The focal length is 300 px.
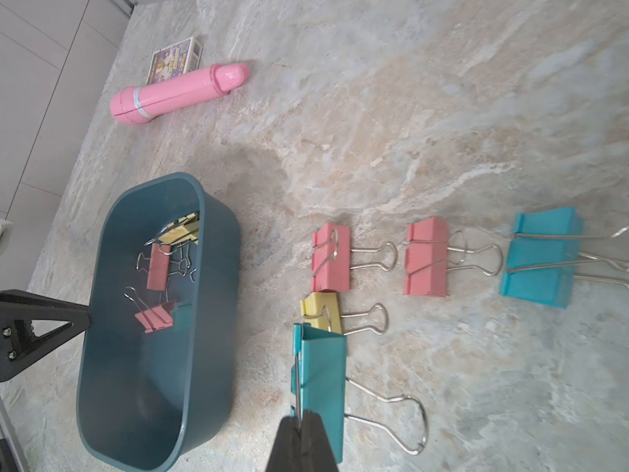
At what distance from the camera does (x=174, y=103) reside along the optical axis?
1.296 feet

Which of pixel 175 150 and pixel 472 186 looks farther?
pixel 175 150

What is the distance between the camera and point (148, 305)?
350 mm

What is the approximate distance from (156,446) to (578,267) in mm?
355

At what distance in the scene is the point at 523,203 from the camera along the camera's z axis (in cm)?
21.0

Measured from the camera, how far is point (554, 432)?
17.5 centimetres

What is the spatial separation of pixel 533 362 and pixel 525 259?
58 mm

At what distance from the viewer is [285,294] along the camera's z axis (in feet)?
0.91

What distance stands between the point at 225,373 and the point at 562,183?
0.952 feet

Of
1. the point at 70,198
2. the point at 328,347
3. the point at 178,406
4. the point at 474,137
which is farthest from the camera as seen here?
the point at 70,198

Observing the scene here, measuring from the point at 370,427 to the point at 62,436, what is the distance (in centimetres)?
45.0

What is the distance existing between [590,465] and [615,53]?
22.8 centimetres

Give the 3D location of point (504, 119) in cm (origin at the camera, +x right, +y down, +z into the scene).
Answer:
(13.4, -7.6, 22.8)

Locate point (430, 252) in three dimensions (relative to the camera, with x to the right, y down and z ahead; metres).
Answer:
(0.078, 0.012, 0.211)

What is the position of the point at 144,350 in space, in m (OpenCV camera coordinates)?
(-0.199, 0.125, 0.339)

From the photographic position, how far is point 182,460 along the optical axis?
11.36 inches

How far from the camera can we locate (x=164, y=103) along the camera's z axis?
400 millimetres

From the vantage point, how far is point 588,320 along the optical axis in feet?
0.59

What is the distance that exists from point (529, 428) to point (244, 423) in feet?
0.71

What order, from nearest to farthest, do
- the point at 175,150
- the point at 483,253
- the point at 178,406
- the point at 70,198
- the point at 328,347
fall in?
the point at 328,347
the point at 483,253
the point at 178,406
the point at 175,150
the point at 70,198

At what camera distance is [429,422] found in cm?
20.3

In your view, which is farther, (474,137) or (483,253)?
(474,137)

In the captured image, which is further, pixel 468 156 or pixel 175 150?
pixel 175 150
